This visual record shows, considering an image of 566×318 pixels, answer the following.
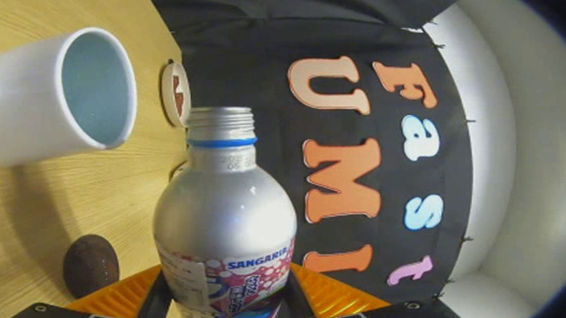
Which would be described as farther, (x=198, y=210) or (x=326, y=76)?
(x=326, y=76)

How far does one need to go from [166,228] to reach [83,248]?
0.203 metres

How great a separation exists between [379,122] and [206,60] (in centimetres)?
61.6

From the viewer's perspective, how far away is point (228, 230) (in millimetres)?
94

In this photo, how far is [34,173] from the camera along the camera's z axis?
0.143 metres

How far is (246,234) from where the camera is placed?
9.6cm

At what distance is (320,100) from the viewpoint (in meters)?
0.803

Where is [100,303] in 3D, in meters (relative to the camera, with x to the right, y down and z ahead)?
(-0.075, 0.074, 0.075)

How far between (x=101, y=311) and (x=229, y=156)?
0.095 metres

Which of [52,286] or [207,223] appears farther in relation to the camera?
[52,286]

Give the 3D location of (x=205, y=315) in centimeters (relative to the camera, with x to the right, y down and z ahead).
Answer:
(-3.4, 9.2, 10.6)

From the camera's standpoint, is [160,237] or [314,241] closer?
[160,237]

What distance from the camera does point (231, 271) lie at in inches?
3.78

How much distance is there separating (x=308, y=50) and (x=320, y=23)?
151 millimetres

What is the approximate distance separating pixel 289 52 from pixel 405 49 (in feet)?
1.632

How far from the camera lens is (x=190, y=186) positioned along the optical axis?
0.100 metres

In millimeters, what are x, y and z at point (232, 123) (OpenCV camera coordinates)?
(-19, -16, 101)

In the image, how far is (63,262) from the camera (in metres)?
0.158

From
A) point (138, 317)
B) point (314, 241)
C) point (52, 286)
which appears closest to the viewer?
point (138, 317)

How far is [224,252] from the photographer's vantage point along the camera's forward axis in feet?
0.304

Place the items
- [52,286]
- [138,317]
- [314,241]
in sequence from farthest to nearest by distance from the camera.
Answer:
1. [314,241]
2. [52,286]
3. [138,317]

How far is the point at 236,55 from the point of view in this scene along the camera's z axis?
779 mm

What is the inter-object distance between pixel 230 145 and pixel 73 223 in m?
0.223
